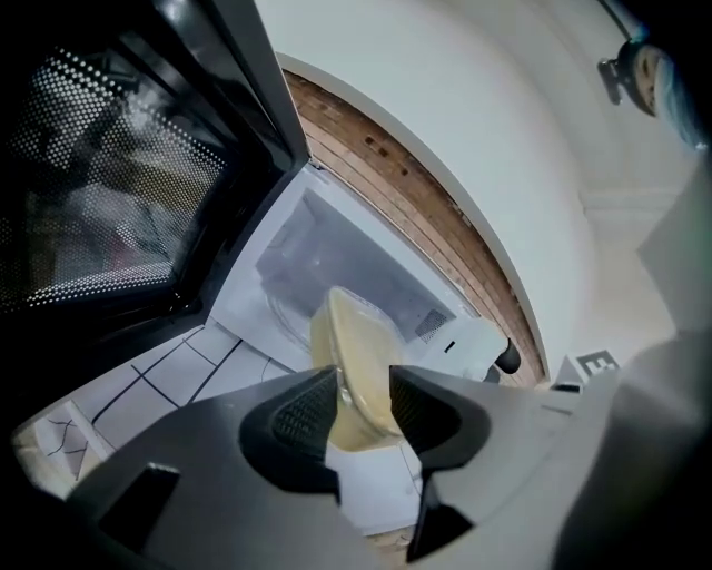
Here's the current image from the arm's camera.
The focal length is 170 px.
[request] For this image, determine the depth of the surface at (224, 304). [mm] No need to be exact. Just the number.
[reply] 177
[request] For this image, determine the depth of the surface at (495, 254). [mm] No need to be exact. Just the number.
[reply] 701
[request] For this image, determine the depth of the surface at (503, 232). [mm] No need to be exact. Just the number.
[reply] 589
[request] For this image, determine the depth of the surface at (249, 255). [mm] No need to be exact. Just the number.
[reply] 173
[request] For this image, determine the depth of the surface at (478, 249). [mm] No need to be exact. Just the number.
[reply] 741
[request] For this image, determine the depth of the surface at (498, 236). [mm] No need to be exact. Just the number.
[reply] 591
[request] camera to the surface at (284, 261) distance pls
[mm] No need to be exact. Just the number.
[reply] 403
